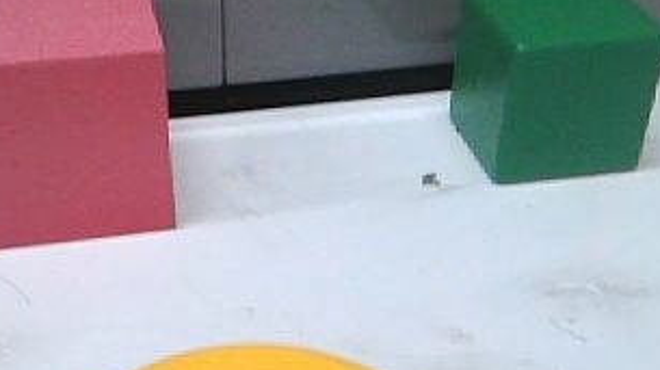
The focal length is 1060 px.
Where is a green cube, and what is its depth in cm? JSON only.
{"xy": [557, 59], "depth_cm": 31.5}
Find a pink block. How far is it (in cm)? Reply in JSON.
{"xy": [53, 59], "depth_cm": 28.1}
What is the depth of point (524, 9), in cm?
33.0
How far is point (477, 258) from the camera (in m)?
0.31
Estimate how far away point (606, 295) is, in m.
0.29
